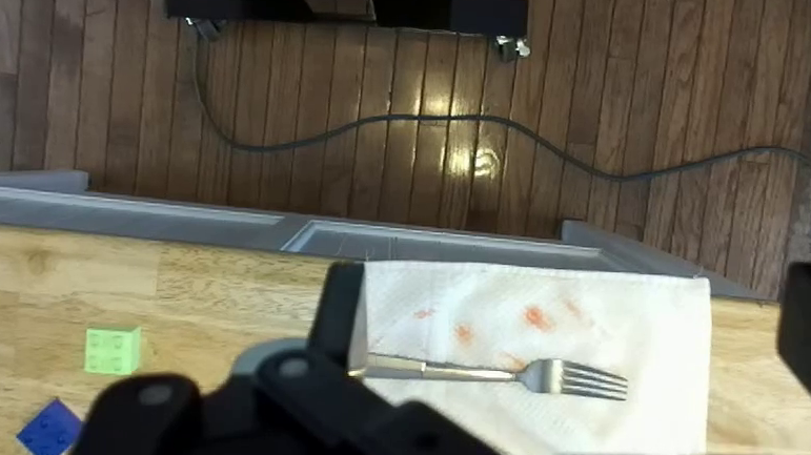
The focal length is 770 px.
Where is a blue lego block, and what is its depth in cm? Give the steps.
Position in the image: (49, 434)
Opposite edges: (31, 452), (72, 412)
Size in pixels = √((72 − 31)² + (452 − 412)²) = 57 px
True size ≈ 4.0 cm
Depth = focal length × true size / size in pixels = 770 × 4.0 / 57 = 54.0 cm
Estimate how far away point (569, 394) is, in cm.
56.8
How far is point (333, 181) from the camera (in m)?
1.456
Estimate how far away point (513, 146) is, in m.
1.463
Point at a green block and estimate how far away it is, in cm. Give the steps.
Position in the image: (110, 345)
Opposite edges: (85, 350), (139, 350)
Size in pixels = 139 − 85 = 54 px
True size ≈ 3.9 cm
Depth = focal length × true size / size in pixels = 770 × 3.9 / 54 = 55.6 cm
